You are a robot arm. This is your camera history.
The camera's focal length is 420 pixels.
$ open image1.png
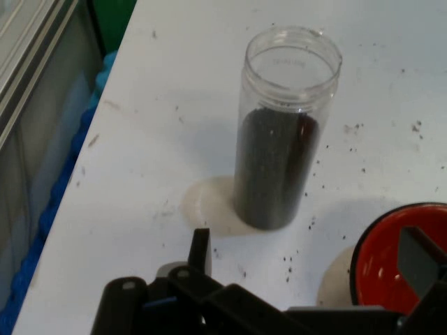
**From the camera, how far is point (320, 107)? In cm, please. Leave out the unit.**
27.8

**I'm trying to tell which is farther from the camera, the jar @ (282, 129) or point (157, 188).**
point (157, 188)

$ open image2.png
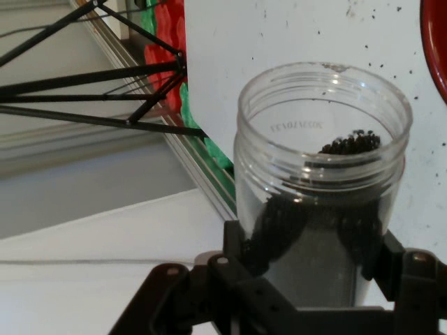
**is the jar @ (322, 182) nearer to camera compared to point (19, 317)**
Yes.

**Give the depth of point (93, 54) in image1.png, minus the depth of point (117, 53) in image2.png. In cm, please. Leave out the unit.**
-63.8

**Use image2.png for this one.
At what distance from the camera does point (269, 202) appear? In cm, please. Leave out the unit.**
14.1

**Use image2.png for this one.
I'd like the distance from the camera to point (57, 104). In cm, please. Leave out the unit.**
127.0

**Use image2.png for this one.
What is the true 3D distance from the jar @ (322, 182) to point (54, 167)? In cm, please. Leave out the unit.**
104.1

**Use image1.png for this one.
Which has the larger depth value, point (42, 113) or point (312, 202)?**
point (42, 113)

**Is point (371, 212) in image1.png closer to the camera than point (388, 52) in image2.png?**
No.

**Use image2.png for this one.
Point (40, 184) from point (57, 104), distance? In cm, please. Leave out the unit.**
35.6

